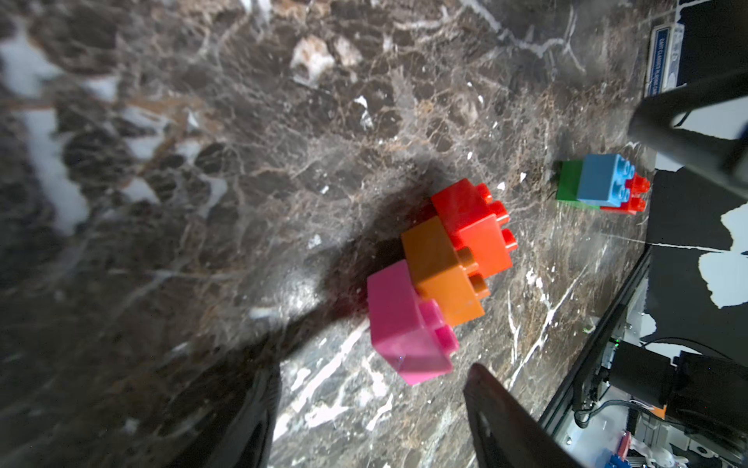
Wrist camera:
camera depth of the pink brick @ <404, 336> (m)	0.09
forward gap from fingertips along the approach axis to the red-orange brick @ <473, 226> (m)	0.03
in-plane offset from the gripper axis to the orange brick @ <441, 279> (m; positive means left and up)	-0.03, 0.03
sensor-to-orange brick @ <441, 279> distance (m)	0.10
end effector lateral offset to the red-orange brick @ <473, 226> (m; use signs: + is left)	-0.04
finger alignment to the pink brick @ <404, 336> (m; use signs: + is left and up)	-0.01, 0.02
